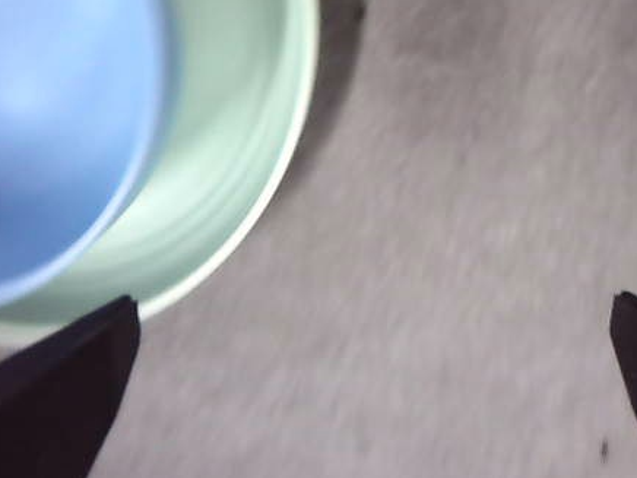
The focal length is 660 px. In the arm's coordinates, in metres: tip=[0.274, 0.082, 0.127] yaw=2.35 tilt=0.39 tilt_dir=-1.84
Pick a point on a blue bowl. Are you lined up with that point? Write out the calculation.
Blue bowl: at (6, 56)
Going straight down, the gripper lands at: (437, 235)
Error right in the image: about -0.153 m
Error up in the image: about 0.060 m
Image right, in the arm's axes = (cos(yaw), sin(yaw)) = (cos(2.35), sin(2.35)) = (-0.703, 0.711)
Image up, in the arm's axes = (-sin(yaw), cos(yaw)) = (-0.711, -0.703)
Move = error right * image right + error up * image up = -0.153 * (-0.703, 0.711) + 0.060 * (-0.711, -0.703) = (0.065, -0.151) m
New position = tip + move = (0.274, 0.082) + (0.065, -0.151) = (0.339, -0.069) m
Distance to move = sqrt(0.065^2 + (-0.151)^2) = 0.164 m
Lined up (within 0.02 m)? 0.164 >= 0.02, so no
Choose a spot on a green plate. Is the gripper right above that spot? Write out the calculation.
Green plate: at (240, 27)
Going straight down, the gripper lands at: (437, 235)
Error right in the image: about -0.069 m
Error up in the image: about 0.071 m
Image right, in the arm's axes = (cos(yaw), sin(yaw)) = (cos(2.35), sin(2.35)) = (-0.703, 0.711)
Image up, in the arm's axes = (-sin(yaw), cos(yaw)) = (-0.711, -0.703)
Move = error right * image right + error up * image up = -0.069 * (-0.703, 0.711) + 0.071 * (-0.711, -0.703) = (-0.002, -0.099) m
New position = tip + move = (0.274, 0.082) + (-0.002, -0.099) = (0.272, -0.017) m
Distance to move = sqrt((-0.002)^2 + (-0.099)^2) = 0.099 m
Lined up (within 0.02 m)? 0.099 >= 0.02, so no
